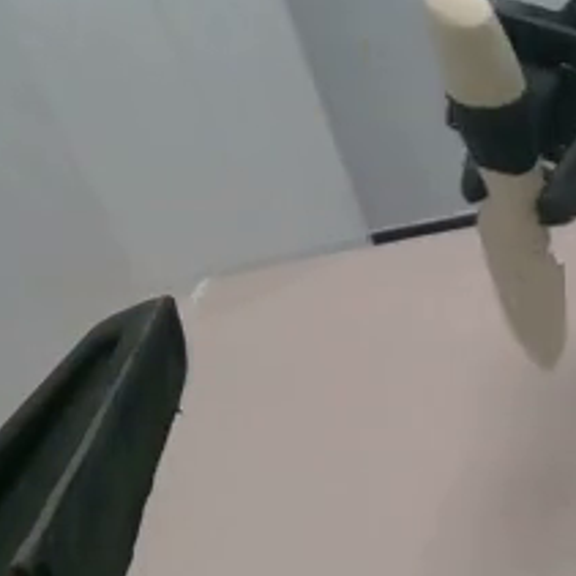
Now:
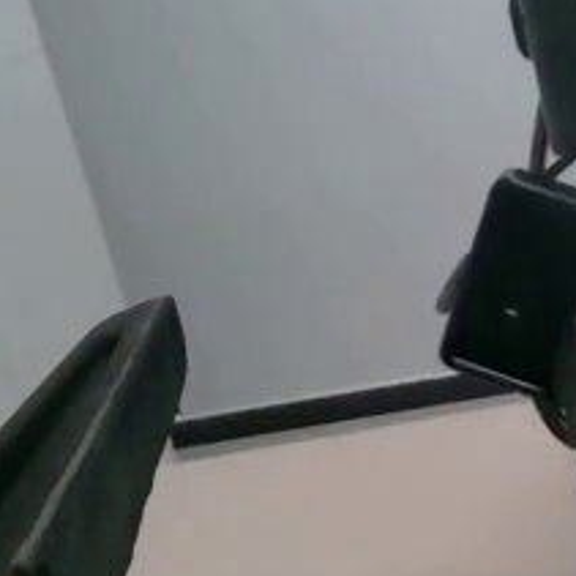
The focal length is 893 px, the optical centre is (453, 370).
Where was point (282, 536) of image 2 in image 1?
[465, 309]
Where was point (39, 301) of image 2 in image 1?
[261, 121]
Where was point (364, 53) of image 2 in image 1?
out of view
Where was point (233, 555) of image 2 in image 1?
[425, 324]
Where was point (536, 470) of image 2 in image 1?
out of view
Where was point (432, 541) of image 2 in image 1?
out of view
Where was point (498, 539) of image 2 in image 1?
out of view
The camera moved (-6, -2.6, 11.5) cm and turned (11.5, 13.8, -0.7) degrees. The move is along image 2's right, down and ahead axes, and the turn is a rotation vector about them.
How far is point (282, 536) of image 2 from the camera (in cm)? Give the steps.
Match in image 1: (465, 309)
Lens distortion: small
Corrected for the turn = (465, 309) rotated by (-11.5, -13.8, 0.7) degrees = (245, 489)
Shift in y = 489 - 536 = -47 px
Pixels from centre = 489 - 370 = 119 px
Depth = (focal length × move down - pixels from centre × move ahead) / shift = (893 × (-2.6) - 119 × 11.5) / (-47) = (-2321.8 - 1368.5) / (-47) = -3690.3 / (-47) = 78.5 cm
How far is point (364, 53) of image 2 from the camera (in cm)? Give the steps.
Match in image 1: out of view, so can't triangulate
Depth ≈ 186.7 cm
